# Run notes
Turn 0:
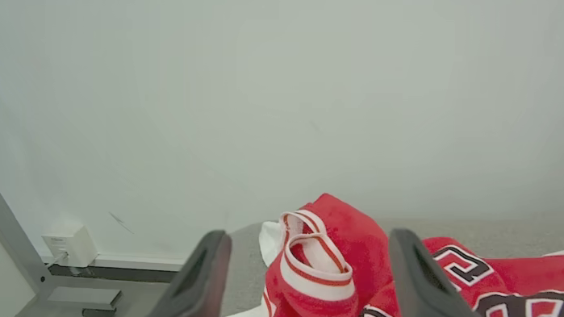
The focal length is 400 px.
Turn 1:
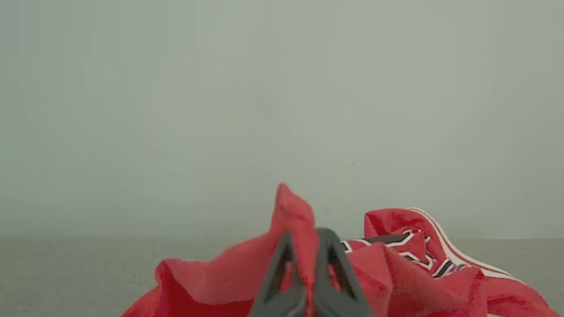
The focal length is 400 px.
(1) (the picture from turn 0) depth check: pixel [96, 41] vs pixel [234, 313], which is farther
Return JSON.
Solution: {"value": "pixel [96, 41]"}
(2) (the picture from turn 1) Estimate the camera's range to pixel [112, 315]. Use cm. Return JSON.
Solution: {"value_cm": 25.3}
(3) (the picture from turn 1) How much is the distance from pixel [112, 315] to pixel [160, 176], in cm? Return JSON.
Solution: {"value_cm": 38.7}
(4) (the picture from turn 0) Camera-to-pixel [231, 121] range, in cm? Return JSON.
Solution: {"value_cm": 67.7}
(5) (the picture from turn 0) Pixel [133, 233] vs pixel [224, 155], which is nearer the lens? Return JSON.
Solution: {"value": "pixel [224, 155]"}
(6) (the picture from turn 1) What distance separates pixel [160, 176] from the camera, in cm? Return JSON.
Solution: {"value_cm": 62.4}
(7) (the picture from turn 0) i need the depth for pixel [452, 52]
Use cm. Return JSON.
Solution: {"value_cm": 52.2}
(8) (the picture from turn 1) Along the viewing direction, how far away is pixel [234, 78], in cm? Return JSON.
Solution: {"value_cm": 58.0}
